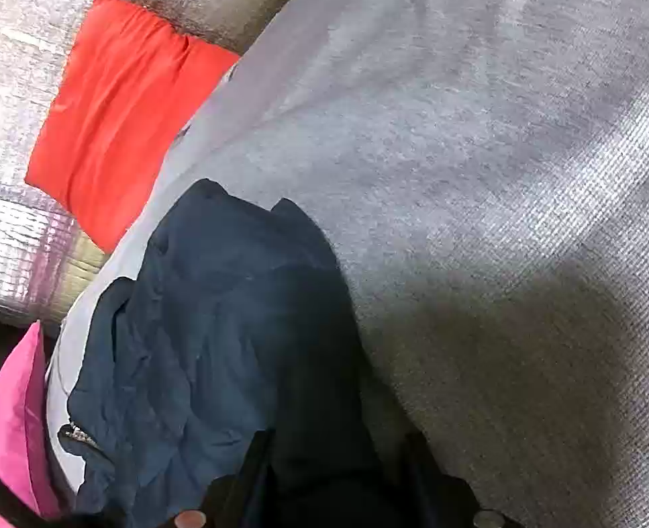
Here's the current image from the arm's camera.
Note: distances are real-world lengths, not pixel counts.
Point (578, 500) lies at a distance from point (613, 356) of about 3.2 cm.
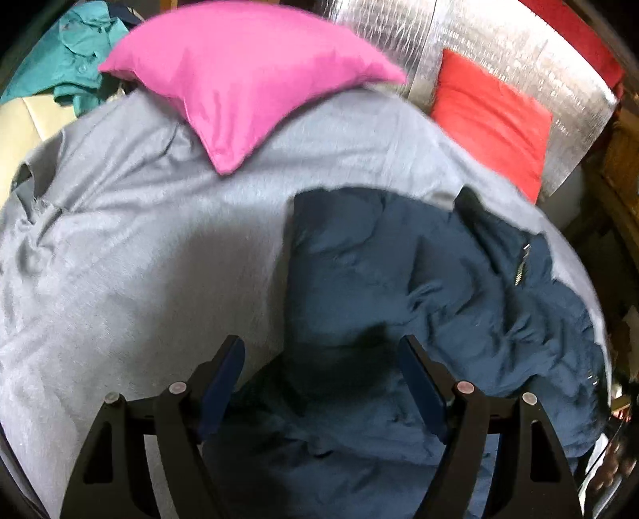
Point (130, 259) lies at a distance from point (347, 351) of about 18.7 cm.
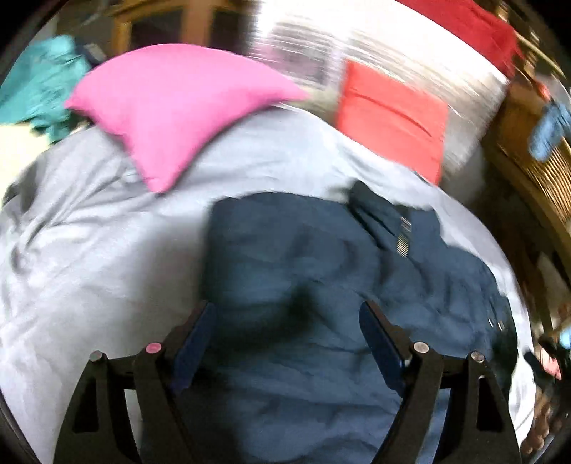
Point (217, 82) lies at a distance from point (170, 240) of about 23.7 cm.
